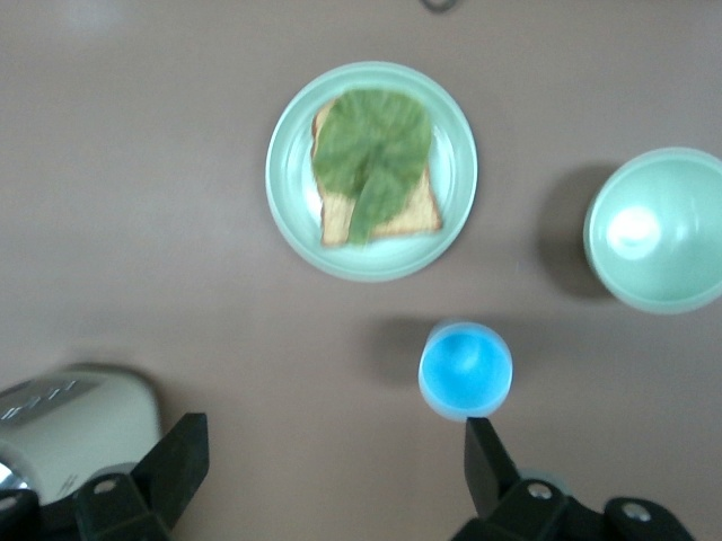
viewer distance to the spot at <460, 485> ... 46.1 centimeters
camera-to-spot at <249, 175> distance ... 44.0 centimeters
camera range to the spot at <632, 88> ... 41.0 centimeters
